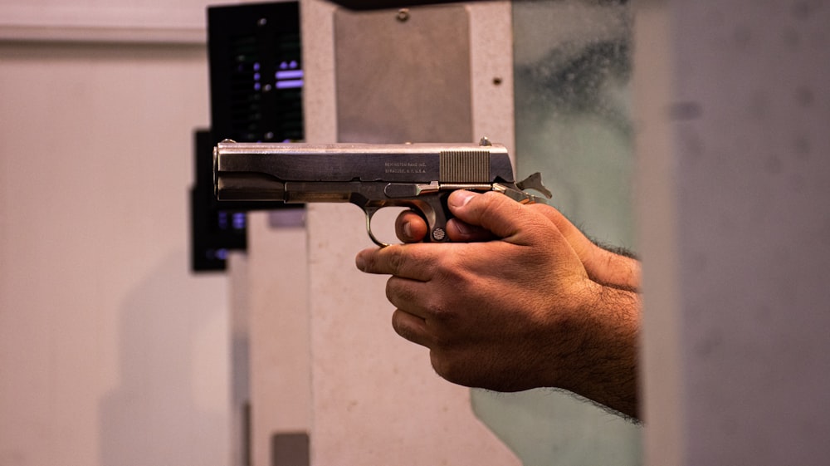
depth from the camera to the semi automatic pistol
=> 67.2 centimeters
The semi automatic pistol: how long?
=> 21.2 centimeters
